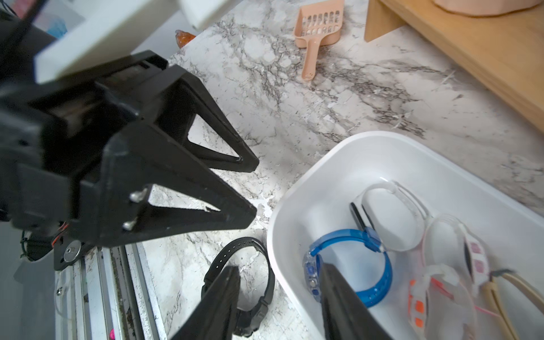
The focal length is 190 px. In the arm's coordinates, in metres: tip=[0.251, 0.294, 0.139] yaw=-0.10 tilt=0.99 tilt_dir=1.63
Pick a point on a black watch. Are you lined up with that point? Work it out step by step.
Black watch: pixel (218, 261)
Spot straight below the gripper: (294, 279)
Offset right in the picture: about -0.093 m
Offset up in the picture: about 0.018 m
Picture right, in the arm's axes = (cos(yaw), sin(yaw)) = (cos(-0.10), sin(-0.10)) = (0.995, -0.100)
Picture up, in the arm's axes = (-sin(yaw), cos(yaw)) = (0.100, 0.995)
Move = offset right * picture right + offset up * picture up = -0.093 * (0.995, -0.100) + 0.018 * (0.100, 0.995) = (-0.091, 0.027) m
New position = tip + move = (0.251, 0.294) + (-0.091, 0.027) = (0.160, 0.321) m
Length of the move = sqrt((-0.091)^2 + 0.027^2) = 0.095 m
Lined up (within 0.02 m)? 0.095 >= 0.02, so no
